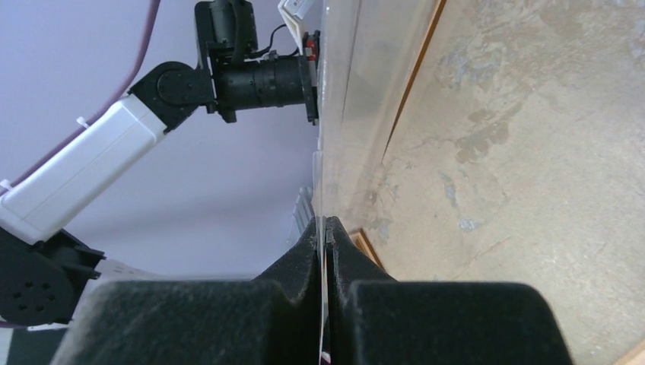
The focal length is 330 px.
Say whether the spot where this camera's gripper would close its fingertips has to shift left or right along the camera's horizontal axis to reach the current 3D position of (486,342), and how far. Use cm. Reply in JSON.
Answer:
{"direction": "right", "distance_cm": 1.6}

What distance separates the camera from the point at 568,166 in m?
0.219

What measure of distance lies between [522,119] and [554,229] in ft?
0.282

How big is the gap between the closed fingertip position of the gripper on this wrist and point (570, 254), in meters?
0.175

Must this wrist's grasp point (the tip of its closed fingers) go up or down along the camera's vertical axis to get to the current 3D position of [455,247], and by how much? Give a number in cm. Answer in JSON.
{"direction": "down", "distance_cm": 4.0}

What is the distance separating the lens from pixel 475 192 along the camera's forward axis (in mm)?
290

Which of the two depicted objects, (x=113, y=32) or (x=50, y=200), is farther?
(x=113, y=32)

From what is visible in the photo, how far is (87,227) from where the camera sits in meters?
0.625

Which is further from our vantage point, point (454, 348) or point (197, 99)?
point (197, 99)

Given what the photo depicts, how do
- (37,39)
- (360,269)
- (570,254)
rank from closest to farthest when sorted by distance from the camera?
(360,269), (570,254), (37,39)

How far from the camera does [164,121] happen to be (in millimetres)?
358

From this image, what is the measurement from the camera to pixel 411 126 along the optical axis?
1.246ft

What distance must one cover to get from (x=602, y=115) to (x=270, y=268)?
0.748 feet

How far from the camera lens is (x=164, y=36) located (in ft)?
1.530

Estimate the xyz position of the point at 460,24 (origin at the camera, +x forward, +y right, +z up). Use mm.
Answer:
(316, 127, 158)

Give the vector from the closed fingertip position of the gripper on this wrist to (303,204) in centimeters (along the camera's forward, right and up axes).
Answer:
(54.8, -5.1, -2.0)

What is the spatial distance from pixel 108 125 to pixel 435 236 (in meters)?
0.356

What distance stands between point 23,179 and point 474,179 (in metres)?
0.447

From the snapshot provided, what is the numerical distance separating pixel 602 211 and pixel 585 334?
0.255 ft

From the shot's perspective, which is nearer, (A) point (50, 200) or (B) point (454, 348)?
(B) point (454, 348)

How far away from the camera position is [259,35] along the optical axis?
1.632 ft

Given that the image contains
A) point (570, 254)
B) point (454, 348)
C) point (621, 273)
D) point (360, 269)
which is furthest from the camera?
point (570, 254)

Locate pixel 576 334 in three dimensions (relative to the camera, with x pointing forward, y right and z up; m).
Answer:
(0.209, 0.158, -0.093)

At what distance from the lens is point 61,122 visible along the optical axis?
1.625 feet

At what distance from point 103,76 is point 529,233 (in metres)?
0.565

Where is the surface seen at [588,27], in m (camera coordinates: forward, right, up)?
(0.212, 0.169, 0.104)

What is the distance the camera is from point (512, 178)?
0.844 feet
